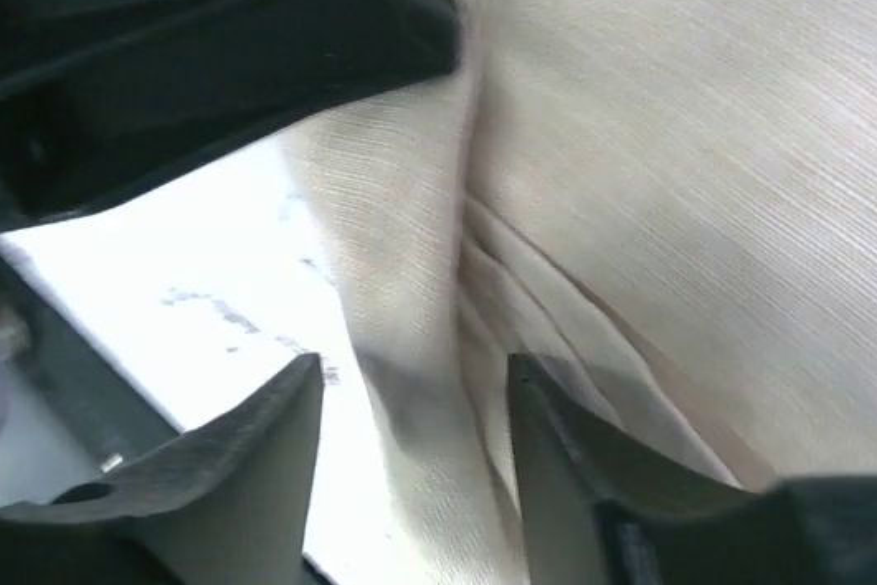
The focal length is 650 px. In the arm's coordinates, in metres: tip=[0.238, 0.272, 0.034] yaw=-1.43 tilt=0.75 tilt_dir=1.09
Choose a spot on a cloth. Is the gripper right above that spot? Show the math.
Cloth: at (676, 185)
Going straight down, the gripper lands at: (442, 349)
Offset right in the picture: about 0.046 m
Offset up in the picture: about 0.047 m
Picture right, in the arm's axes = (cos(yaw), sin(yaw)) = (cos(-1.43), sin(-1.43)) = (0.140, -0.990)
Picture up, in the arm's axes = (-sin(yaw), cos(yaw)) = (0.990, 0.140)
Move = offset right * picture right + offset up * picture up = 0.046 * (0.140, -0.990) + 0.047 * (0.990, 0.140) = (0.053, -0.039) m
New position = tip + move = (0.238, 0.272) + (0.053, -0.039) = (0.291, 0.233) m
Length of the move = sqrt(0.053^2 + (-0.039)^2) = 0.066 m
Lined up (within 0.02 m)? 0.066 >= 0.02, so no
